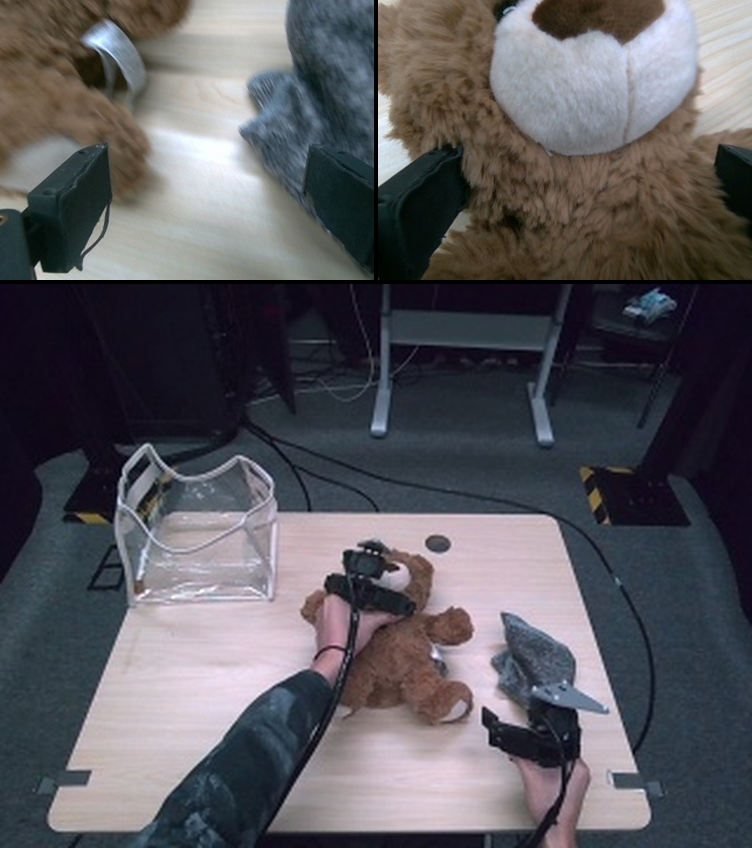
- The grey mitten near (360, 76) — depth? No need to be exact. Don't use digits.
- One hundred twenty-four millimetres
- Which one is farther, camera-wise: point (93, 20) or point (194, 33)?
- Point (194, 33)
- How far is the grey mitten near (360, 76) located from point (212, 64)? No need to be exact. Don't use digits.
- One hundred seventeen millimetres
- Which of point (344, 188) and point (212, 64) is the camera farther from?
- Point (212, 64)
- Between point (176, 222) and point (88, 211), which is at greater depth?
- Point (176, 222)
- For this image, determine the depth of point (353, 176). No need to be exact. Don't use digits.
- Seventy millimetres
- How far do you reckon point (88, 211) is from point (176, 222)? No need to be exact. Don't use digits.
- Seventy-eight millimetres
